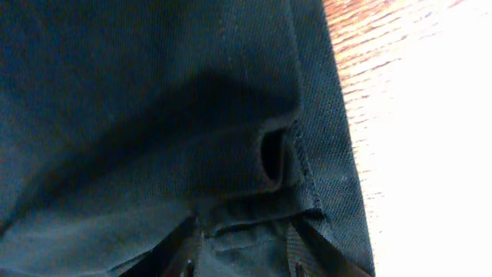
Distance and direction, both horizontal and vertical, from the gripper's aim to the grey garment at column 151, row 87?
A) right 3.3 centimeters / up 5.0 centimeters
B) left 3.3 centimeters / up 5.0 centimeters
C) left 3.3 centimeters / down 5.0 centimeters
D) right 3.3 centimeters / down 5.0 centimeters
B) left 3.3 centimeters / up 5.0 centimeters
From the tips of the fingers, how far forward along the approach axis is the grey garment at column 151, row 87?
A) 3.3 centimeters
B) 6.4 centimeters
C) 1.7 centimeters
D) 12.5 centimeters
C) 1.7 centimeters
